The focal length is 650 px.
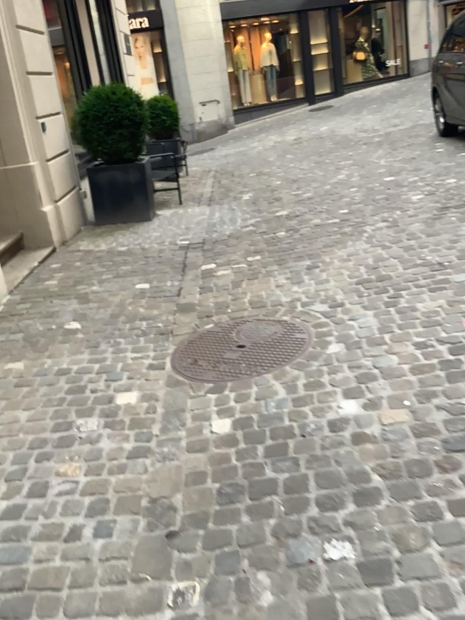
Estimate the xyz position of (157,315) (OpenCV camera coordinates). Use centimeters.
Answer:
(-44, 3, 383)

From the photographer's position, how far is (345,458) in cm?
223

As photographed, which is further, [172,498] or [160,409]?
[160,409]

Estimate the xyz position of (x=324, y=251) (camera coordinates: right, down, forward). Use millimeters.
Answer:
(615, -392, 4371)

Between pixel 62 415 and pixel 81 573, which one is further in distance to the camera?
pixel 62 415

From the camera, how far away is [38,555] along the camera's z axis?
80.0 inches

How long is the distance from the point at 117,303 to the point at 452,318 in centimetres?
204

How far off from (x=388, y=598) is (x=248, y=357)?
1562mm

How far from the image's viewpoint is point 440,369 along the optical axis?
2622 millimetres

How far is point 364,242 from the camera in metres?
4.36

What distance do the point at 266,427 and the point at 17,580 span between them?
1010 mm

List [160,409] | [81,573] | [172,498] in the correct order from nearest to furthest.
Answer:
[81,573] → [172,498] → [160,409]

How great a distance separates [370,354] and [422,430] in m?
0.63

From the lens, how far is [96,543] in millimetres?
2057

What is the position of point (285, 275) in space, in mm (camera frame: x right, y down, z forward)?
(328, -215, 4094)

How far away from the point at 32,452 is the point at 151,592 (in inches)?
36.1

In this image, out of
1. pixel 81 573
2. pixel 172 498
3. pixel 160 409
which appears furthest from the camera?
pixel 160 409

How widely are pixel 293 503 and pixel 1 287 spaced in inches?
112

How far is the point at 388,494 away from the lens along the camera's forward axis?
2.02 m

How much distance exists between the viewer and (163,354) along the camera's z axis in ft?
10.9

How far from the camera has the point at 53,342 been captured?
359 centimetres

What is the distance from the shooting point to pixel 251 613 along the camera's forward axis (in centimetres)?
172
